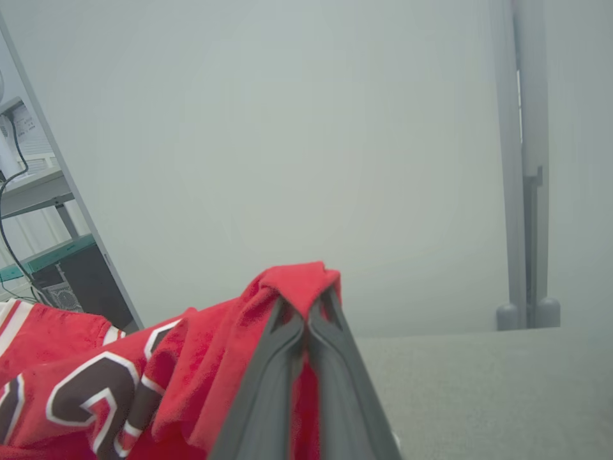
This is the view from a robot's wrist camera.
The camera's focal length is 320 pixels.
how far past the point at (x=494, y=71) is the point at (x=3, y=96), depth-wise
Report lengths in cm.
33.6 cm.

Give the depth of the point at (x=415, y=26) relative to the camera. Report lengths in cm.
51.8 cm.

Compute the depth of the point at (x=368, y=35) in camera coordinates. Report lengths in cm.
53.9 cm.

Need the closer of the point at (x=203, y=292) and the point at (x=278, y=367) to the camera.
The point at (x=278, y=367).

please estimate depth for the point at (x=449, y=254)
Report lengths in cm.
60.7 cm.

